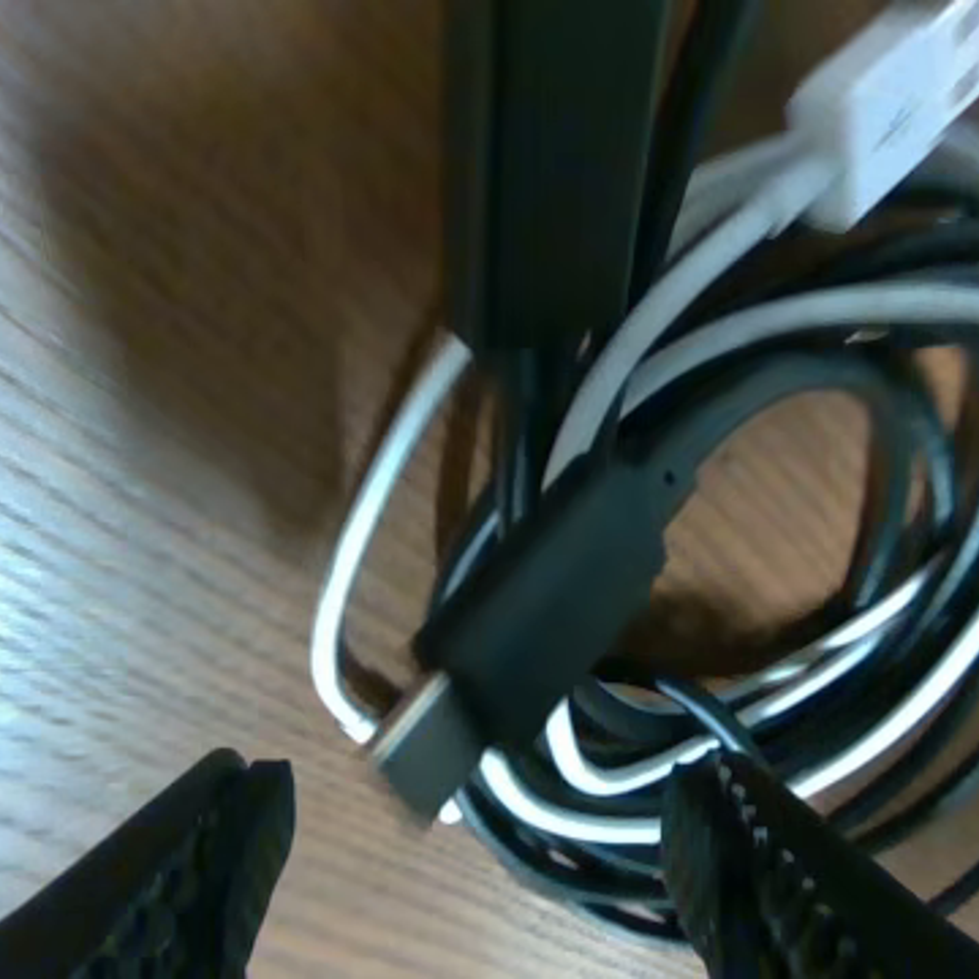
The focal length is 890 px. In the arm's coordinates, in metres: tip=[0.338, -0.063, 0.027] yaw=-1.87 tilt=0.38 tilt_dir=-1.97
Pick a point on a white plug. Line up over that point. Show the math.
White plug: at (912, 80)
Spot straight below the gripper: (375, 605)
Error right in the image ≈ 0.050 m
Error up in the image ≈ 0.071 m
Image right, in the arm's axes = (cos(yaw), sin(yaw)) = (cos(-1.87), sin(-1.87)) = (-0.295, -0.956)
Image up, in the arm's axes = (-sin(yaw), cos(yaw)) = (0.956, -0.295)
Move = error right · image right + error up · image up = 0.050 · (-0.295, -0.956) + 0.071 · (0.956, -0.295) = (0.053, -0.069) m
New position = tip + move = (0.338, -0.063) + (0.053, -0.069) = (0.391, -0.132) m
Length of the move = √(0.053² + (-0.069)²) = 0.087 m
Lined up to begin with (within 0.02 m)? 0.087 ≥ 0.02, so no
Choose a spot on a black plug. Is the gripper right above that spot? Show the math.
Black plug: at (542, 599)
Spot straight below the gripper: (375, 605)
Error right in the image ≈ 0.010 m
Error up in the image ≈ 0.021 m
Image right, in the arm's axes = (cos(yaw), sin(yaw)) = (cos(-1.87), sin(-1.87)) = (-0.295, -0.956)
Image up, in the arm's axes = (-sin(yaw), cos(yaw)) = (0.956, -0.295)
Move = error right · image right + error up · image up = 0.010 · (-0.295, -0.956) + 0.021 · (0.956, -0.295) = (0.017, -0.016) m
New position = tip + move = (0.338, -0.063) + (0.017, -0.016) = (0.355, -0.079) m
Length of the move = √(0.017² + (-0.016)²) = 0.023 m
Lined up (within 0.02 m)? 0.023 ≥ 0.02, so no
